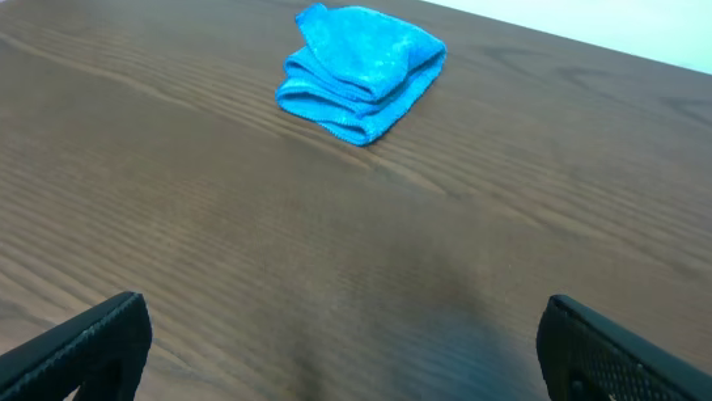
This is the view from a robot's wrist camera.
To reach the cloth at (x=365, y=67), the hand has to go right.
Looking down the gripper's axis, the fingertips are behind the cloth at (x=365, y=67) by 30.2 cm.
